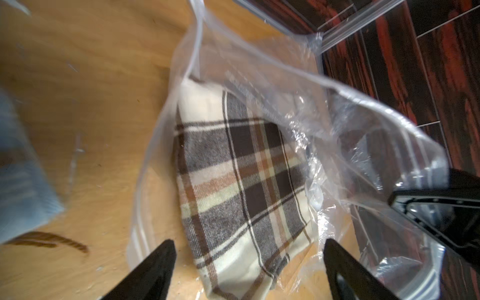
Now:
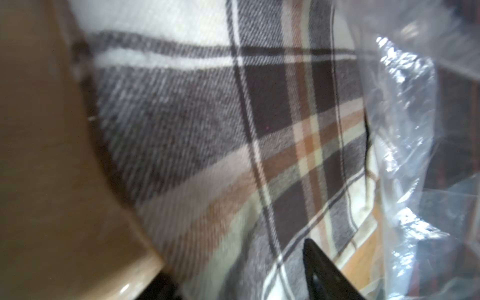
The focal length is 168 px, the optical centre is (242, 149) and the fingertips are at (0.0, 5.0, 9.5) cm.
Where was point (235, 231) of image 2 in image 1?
[222, 194]
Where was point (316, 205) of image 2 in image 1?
[272, 199]
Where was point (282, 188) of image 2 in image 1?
[250, 183]
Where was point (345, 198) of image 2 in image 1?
[294, 200]
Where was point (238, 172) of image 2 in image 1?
[227, 171]
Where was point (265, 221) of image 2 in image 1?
[240, 198]
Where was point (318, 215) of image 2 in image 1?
[274, 206]
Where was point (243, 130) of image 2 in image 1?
[229, 153]
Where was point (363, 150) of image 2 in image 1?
[304, 172]
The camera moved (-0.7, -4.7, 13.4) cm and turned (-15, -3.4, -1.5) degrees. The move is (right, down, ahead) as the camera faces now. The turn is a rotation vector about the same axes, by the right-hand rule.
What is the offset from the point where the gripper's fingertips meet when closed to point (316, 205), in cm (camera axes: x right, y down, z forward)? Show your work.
Same point in image 1: (272, 199)
Lens distortion: small
Corrected for the turn = (272, 199) rotated by (15, 3.4, 1.5) degrees = (280, 155)
Shift in y = 155 − 205 = -50 px
Pixels from centre = 155 − 149 = 6 px
Depth = (focal length × move down − pixels from centre × move ahead) ÷ shift = (168 × (-4.7) − 6 × 13.4) ÷ (-50) = (-789.6 − 80.4) ÷ (-50) = -870 ÷ (-50) = 17.4 cm
Right of the camera ≈ 7.7 cm
Down from the camera ≈ 5.4 cm
Offset = (right, down, depth) − fingertips = (7.7, 5.4, 17.4) − (0.0, 5.0, 9.5) = (7.7, 0.4, 7.9) cm
Between the fingers? no
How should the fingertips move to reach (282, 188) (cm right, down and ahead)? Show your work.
Same point in image 1: (250, 183)
Lens distortion: small
Corrected for the turn = (250, 183) rotated by (15, 3.4, 1.5) degrees = (260, 139)
Shift in y = 139 − 188 = -49 px
Pixels from centre = 139 − 149 = -10 px
Depth = (focal length × move down − pixels from centre × move ahead) ÷ shift = (168 × (-4.7) − (-10) × 13.4) ÷ (-49) = (-789.6 − (-134)) ÷ (-49) = -655.6 ÷ (-49) = 13.4 cm
Right of the camera ≈ 3.2 cm
Down from the camera ≈ 2.9 cm
Offset = (right, down, depth) − fingertips = (3.2, 2.9, 13.4) − (0.0, 5.0, 9.5) = (3.2, -2.1, 3.9) cm
Between the fingers? no
